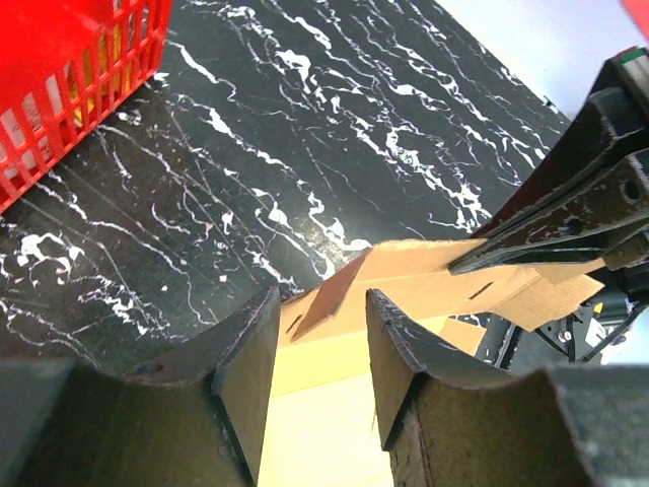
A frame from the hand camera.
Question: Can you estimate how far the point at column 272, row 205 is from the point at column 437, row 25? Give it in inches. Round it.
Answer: 15 inches

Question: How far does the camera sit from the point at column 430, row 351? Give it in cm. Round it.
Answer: 9 centimeters

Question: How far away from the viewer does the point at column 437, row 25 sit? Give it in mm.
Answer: 548 millimeters

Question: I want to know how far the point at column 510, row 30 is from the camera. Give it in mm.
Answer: 591 millimeters

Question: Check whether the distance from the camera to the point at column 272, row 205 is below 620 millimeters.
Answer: yep

